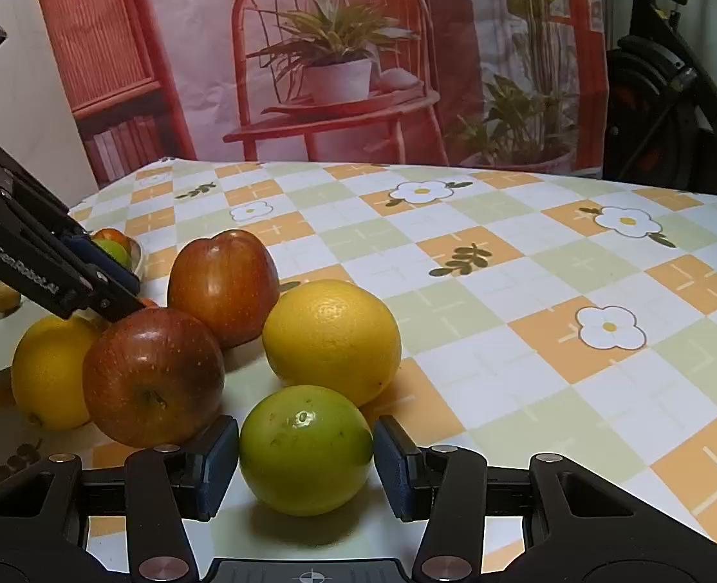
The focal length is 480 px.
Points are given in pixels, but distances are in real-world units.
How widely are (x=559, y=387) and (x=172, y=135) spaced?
0.860 m

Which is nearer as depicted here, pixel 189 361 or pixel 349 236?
pixel 189 361

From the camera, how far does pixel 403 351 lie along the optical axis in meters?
0.241

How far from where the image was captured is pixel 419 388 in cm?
21.7

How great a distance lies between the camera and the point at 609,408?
0.613 feet

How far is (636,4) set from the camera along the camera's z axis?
928mm

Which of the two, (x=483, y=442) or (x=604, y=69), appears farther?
(x=604, y=69)

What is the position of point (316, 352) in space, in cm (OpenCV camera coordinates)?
(-1.6, 2.4, 18.4)

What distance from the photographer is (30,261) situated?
0.155 meters

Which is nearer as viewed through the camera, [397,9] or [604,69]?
[397,9]

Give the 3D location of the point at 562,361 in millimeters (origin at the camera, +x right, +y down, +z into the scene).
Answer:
(99, 32, 217)

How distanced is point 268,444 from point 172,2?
34.88 inches

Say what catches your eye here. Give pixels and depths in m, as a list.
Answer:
- table [554, 277]: 0.278 m
- green lime-like fruit [306, 448]: 0.129 m
- red apple [153, 374]: 0.175 m
- yellow lemon [332, 339]: 0.184 m

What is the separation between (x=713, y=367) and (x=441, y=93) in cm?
91.2

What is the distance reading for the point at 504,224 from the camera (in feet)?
1.140

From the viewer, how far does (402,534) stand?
0.505ft

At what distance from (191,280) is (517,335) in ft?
0.559

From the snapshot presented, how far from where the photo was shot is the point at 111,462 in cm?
19.5
